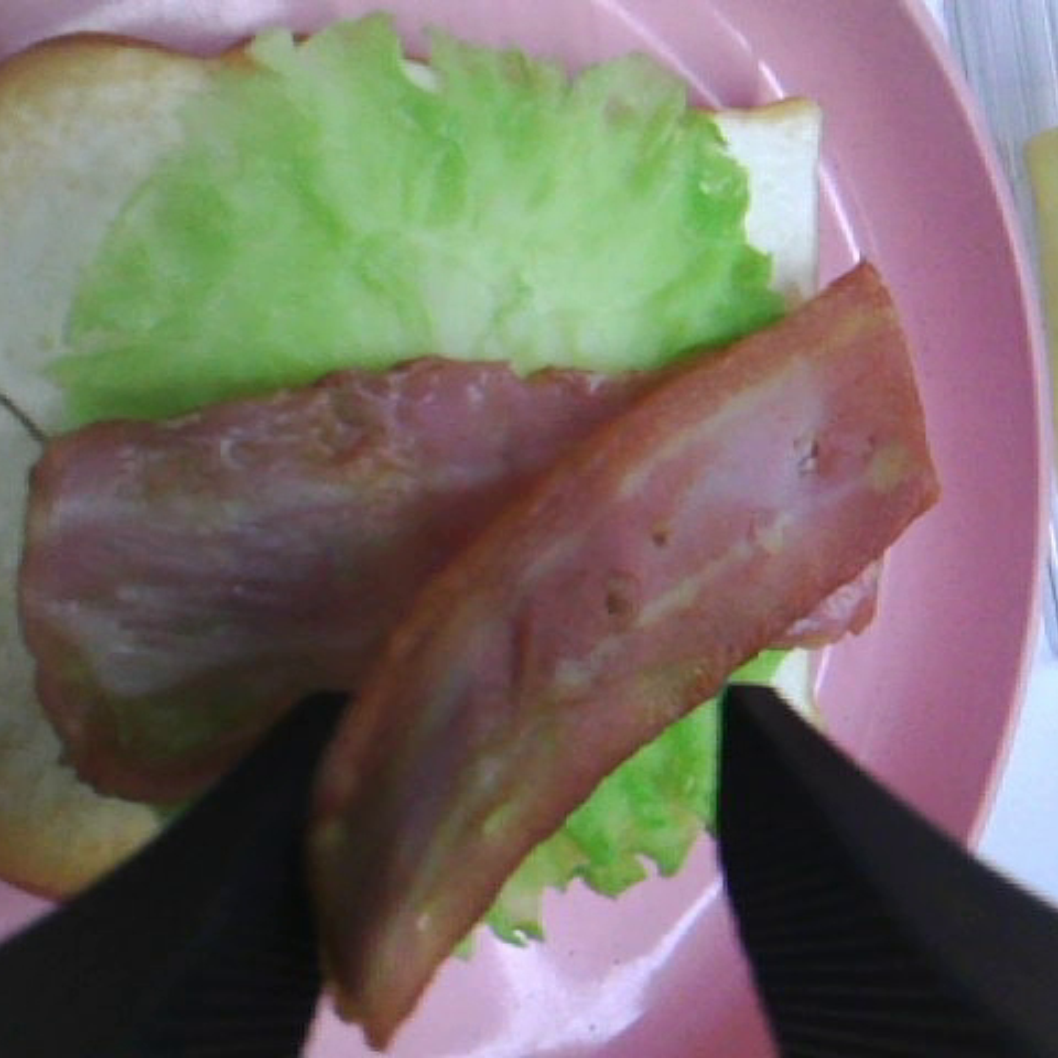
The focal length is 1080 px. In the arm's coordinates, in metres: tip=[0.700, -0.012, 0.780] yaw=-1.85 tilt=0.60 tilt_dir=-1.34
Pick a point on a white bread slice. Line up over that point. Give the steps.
White bread slice: at (12, 199)
Going straight down, the gripper lands at: (533, 765)
Offset right in the image: about -0.048 m
Offset up in the image: about 0.059 m
Image right, in the arm's axes = (cos(yaw), sin(yaw)) = (cos(-1.85), sin(-1.85)) = (-0.276, -0.961)
Image up, in the arm's axes = (-sin(yaw), cos(yaw)) = (0.961, -0.276)
Move = offset right * image right + offset up * image up = -0.048 * (-0.276, -0.961) + 0.059 * (0.961, -0.276) = (0.070, 0.030) m
Goal = tip + move = (0.700, -0.012) + (0.070, 0.030) = (0.770, 0.018) m
Distance to move = sqrt(0.070^2 + 0.030^2) = 0.076 m
Lined up before the move (within 0.02 m)? 0.076 >= 0.02, so no
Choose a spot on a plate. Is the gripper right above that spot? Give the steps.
Plate: at (638, 975)
Going straight down, the gripper lands at: (533, 765)
Offset right in the image: about 0.044 m
Offset up in the image: about -0.053 m
Image right, in the arm's axes = (cos(yaw), sin(yaw)) = (cos(-1.85), sin(-1.85)) = (-0.276, -0.961)
Image up, in the arm's axes = (-sin(yaw), cos(yaw)) = (0.961, -0.276)
Move = offset right * image right + offset up * image up = 0.044 * (-0.276, -0.961) + (-0.053) * (0.961, -0.276) = (-0.063, -0.028) m
Goal = tip + move = (0.700, -0.012) + (-0.063, -0.028) = (0.637, -0.040) m
Distance to move = sqrt((-0.063)^2 + (-0.028)^2) = 0.069 m
Lined up (within 0.02 m)? 0.069 >= 0.02, so no
